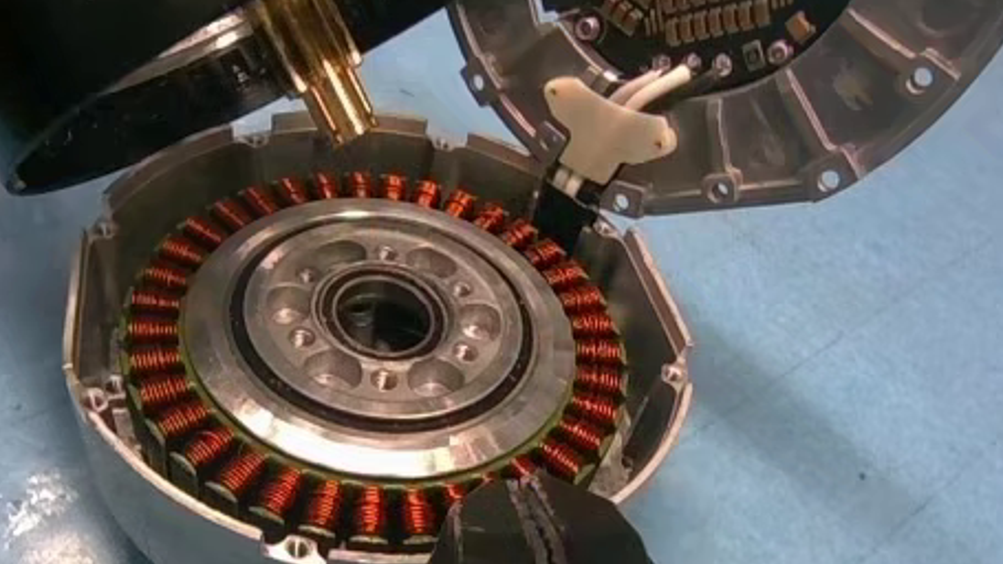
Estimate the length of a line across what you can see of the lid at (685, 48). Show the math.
Physical span ≈ 8.5 cm
Opposite edges: (464, 48), (997, 48)
Apparent span = 997 - 464 = 533 px
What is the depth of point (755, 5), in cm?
12.9
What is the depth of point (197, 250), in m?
0.137
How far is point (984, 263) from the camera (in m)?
0.218
